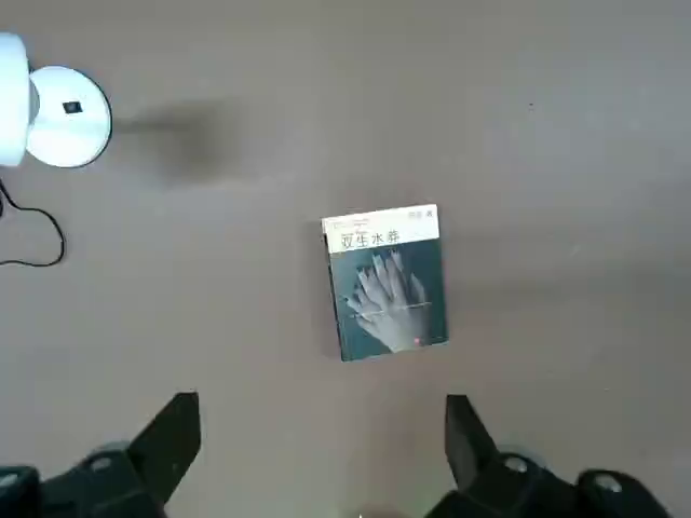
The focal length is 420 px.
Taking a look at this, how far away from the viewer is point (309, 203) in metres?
0.62

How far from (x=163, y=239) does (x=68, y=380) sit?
0.939ft

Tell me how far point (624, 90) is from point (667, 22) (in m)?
0.10

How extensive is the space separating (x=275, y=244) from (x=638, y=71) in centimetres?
56.7

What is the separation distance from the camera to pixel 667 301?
629mm

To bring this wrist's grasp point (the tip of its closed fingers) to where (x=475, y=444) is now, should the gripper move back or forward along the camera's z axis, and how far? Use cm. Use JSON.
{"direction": "back", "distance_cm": 4.9}

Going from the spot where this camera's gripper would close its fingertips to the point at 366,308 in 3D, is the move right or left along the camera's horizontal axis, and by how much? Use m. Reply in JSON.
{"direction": "right", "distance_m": 0.036}

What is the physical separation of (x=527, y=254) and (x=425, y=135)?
0.760 feet

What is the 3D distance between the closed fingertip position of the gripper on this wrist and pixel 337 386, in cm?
52.6

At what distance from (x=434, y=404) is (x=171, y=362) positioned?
0.42 m

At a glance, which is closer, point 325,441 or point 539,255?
point 539,255

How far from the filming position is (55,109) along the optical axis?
579mm

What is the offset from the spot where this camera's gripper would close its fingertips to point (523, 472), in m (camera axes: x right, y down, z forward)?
(0.047, -0.004, -0.063)

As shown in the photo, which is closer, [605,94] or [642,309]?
[605,94]

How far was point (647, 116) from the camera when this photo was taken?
0.59 metres

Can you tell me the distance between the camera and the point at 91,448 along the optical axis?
68.7 cm

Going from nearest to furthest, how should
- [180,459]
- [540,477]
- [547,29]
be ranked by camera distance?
1. [540,477]
2. [180,459]
3. [547,29]

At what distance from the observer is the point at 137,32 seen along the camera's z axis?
58.2 centimetres

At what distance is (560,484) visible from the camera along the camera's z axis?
0.323ft

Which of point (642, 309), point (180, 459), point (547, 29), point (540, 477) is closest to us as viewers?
point (540, 477)

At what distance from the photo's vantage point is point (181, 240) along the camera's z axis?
0.63 meters

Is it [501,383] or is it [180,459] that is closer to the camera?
[180,459]

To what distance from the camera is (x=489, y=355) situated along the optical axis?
2.132 feet

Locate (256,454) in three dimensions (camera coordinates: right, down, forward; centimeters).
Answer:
(-14.9, 31.1, 68.3)

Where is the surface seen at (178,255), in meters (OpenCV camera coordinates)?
(-0.255, -0.015, 0.633)

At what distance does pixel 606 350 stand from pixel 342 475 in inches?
18.24

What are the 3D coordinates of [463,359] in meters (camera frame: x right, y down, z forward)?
(0.181, 0.148, 0.652)
